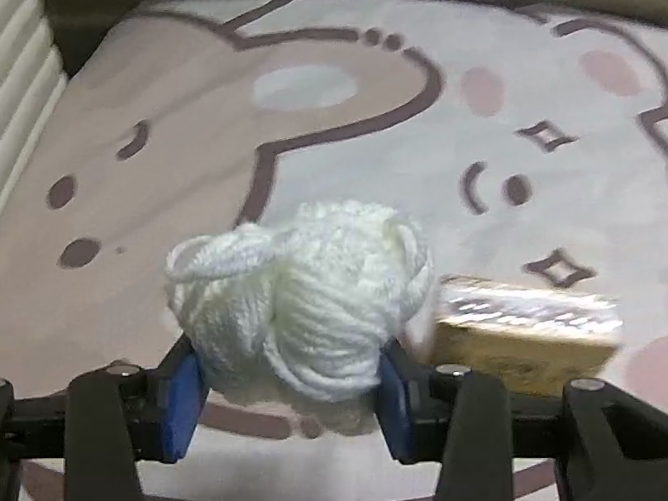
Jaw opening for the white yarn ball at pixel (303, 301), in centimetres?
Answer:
5.4 cm
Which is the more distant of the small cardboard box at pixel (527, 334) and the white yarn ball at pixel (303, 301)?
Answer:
The small cardboard box.
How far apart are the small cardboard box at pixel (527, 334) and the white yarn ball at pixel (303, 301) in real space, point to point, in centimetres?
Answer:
Best guess: 12.6 cm.
